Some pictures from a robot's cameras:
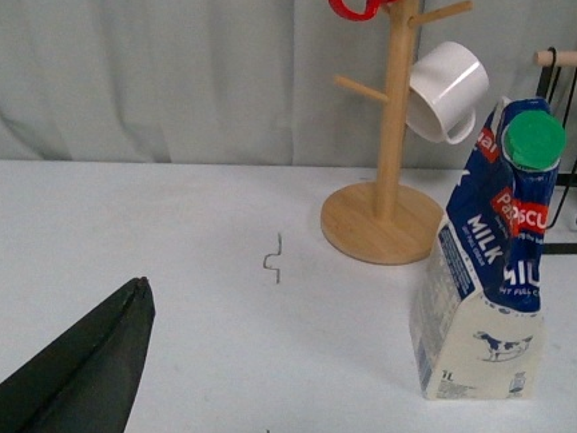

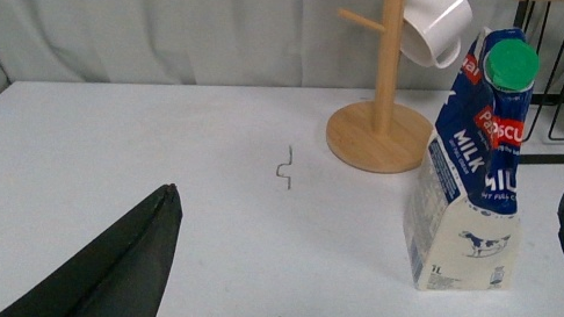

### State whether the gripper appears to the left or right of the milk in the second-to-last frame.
Left.

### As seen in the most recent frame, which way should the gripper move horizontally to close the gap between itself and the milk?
Right.

